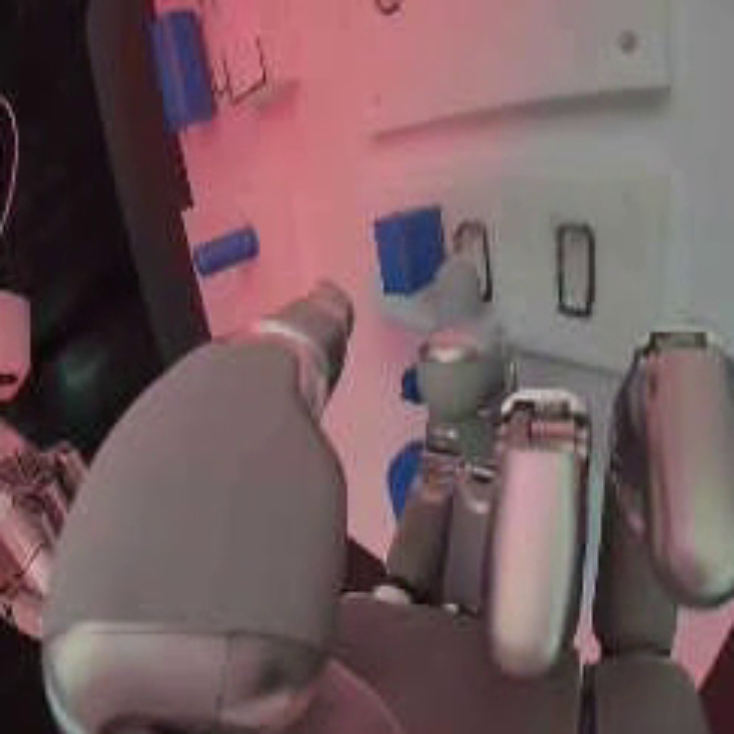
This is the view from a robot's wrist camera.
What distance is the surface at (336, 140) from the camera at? It's about 17.4 centimeters away.
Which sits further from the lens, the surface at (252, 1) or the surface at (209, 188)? My answer is the surface at (209, 188).
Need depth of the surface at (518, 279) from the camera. 13.1 centimeters or so.
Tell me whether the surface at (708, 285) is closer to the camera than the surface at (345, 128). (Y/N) Y
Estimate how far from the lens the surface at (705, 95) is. Depth: 7.6 centimeters.
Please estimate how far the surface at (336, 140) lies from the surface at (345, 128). About 0.8 centimeters, straight-line.
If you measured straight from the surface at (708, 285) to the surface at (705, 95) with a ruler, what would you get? approx 4.2 centimeters
